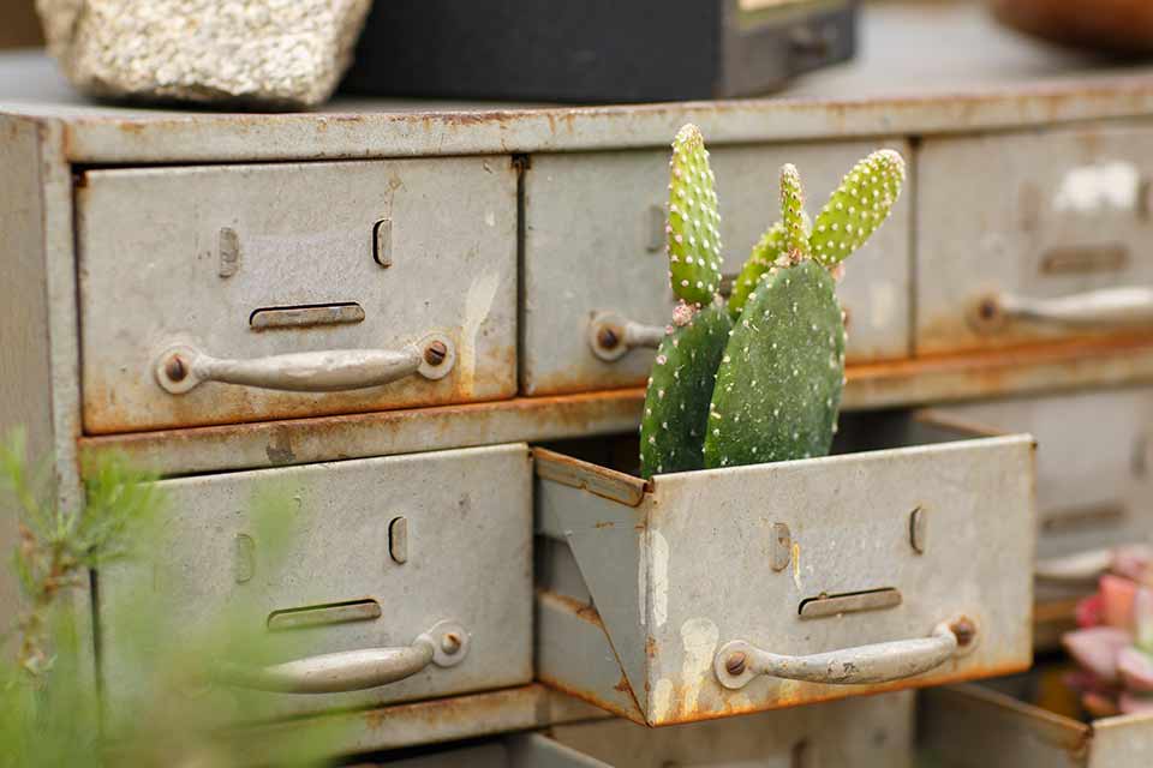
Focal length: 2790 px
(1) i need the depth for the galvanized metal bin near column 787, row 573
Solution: Somewhere near 110.7 centimetres.
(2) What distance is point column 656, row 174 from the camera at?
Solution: 116.9 centimetres or so.
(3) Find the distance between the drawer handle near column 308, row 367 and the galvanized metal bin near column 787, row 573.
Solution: Looks like 20.7 centimetres.
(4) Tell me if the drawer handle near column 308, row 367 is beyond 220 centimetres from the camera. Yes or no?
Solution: no
